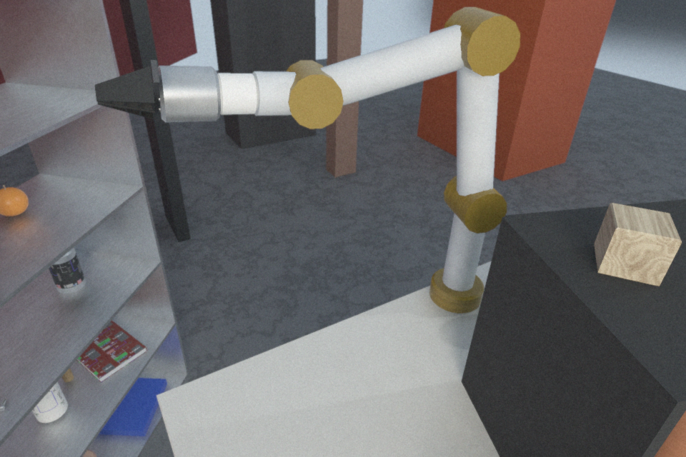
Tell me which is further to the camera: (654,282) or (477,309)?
(477,309)

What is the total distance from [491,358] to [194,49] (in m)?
5.382

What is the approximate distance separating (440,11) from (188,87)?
2.616m

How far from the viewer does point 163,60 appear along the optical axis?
15.015 ft

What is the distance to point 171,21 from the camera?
4.614 m

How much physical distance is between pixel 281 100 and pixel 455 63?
0.208 meters

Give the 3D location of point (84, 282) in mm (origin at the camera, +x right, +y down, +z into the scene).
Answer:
(-625, 130, 1110)

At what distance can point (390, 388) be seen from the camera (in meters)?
0.615

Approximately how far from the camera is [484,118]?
0.575 m

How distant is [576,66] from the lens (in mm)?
2487

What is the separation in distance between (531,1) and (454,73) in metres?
0.623

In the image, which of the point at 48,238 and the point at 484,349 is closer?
the point at 484,349

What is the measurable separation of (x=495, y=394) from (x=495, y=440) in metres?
0.060

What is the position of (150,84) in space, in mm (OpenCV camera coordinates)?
(-198, -148, 473)

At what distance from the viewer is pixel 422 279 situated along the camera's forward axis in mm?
1875

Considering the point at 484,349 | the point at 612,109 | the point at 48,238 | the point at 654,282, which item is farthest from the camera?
the point at 612,109

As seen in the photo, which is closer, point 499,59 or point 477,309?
point 499,59

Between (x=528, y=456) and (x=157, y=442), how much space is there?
43.29 inches

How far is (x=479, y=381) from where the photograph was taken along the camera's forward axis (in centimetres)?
57.4

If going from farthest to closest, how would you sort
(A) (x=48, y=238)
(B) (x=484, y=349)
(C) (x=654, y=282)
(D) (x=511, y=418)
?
(A) (x=48, y=238)
(B) (x=484, y=349)
(D) (x=511, y=418)
(C) (x=654, y=282)

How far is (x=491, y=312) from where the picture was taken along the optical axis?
1.726 ft

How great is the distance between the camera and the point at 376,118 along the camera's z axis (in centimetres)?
350.9

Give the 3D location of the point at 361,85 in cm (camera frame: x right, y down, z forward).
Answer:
(2.2, -16.9, 54.1)
